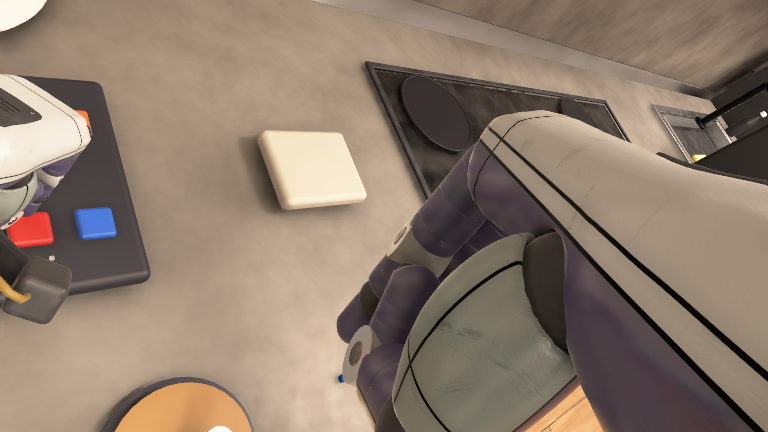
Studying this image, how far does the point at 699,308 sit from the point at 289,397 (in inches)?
18.05

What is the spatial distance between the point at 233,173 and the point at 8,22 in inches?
9.56

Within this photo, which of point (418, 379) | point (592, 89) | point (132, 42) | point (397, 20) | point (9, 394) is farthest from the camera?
point (592, 89)

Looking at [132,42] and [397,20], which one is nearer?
[132,42]

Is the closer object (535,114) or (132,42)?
(535,114)

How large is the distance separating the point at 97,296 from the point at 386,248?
332mm

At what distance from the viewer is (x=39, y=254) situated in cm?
37.4

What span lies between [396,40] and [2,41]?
0.598 meters

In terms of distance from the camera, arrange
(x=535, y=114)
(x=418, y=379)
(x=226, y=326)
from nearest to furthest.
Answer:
(x=418, y=379), (x=535, y=114), (x=226, y=326)

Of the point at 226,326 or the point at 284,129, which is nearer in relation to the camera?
the point at 226,326

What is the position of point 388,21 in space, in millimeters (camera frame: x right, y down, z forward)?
(8, -362, 908)

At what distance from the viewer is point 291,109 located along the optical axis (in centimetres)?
64.9

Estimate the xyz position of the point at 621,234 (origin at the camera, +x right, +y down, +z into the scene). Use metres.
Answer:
(0.033, 0.003, 0.068)

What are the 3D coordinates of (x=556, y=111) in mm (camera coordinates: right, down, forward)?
(413, -250, 1169)

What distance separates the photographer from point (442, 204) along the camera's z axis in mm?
139

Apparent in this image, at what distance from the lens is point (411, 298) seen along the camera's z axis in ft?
0.435

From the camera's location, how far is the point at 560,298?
77 millimetres

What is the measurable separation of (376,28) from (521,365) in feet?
2.855

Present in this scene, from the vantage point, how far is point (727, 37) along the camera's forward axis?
77.03 inches

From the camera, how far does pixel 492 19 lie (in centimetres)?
120.3

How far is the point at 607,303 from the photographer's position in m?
0.064

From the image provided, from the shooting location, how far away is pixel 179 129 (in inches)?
20.94

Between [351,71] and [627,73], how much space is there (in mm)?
1748
